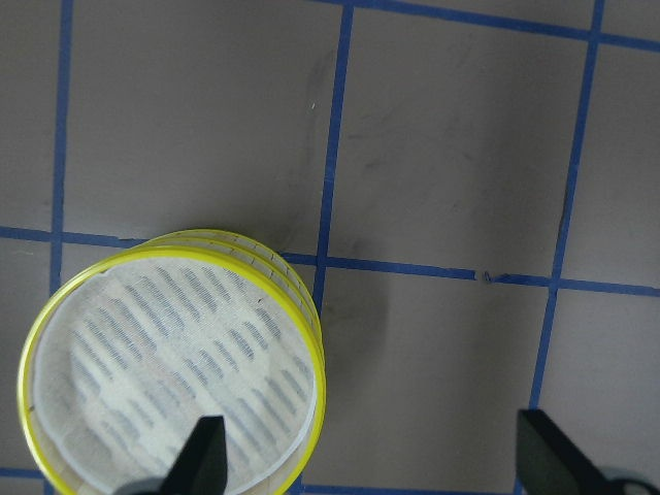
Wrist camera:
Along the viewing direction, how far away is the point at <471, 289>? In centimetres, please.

47.8 cm

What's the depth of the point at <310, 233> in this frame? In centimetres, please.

45.7 cm

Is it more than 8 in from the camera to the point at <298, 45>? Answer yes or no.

yes

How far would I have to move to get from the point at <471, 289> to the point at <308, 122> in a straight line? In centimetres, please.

22.9 cm

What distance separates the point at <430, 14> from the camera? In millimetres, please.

439 mm

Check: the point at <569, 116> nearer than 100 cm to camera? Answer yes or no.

yes

